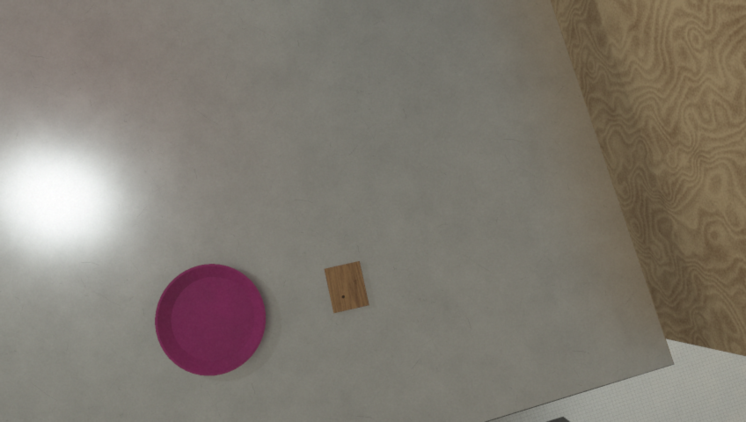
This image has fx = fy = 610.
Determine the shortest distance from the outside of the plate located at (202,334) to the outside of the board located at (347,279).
4 inches
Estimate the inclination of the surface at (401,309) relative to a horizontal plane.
0 deg
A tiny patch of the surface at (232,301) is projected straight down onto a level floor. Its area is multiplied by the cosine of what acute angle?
0 deg
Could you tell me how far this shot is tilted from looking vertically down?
6 deg
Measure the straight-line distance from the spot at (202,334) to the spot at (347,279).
9 inches
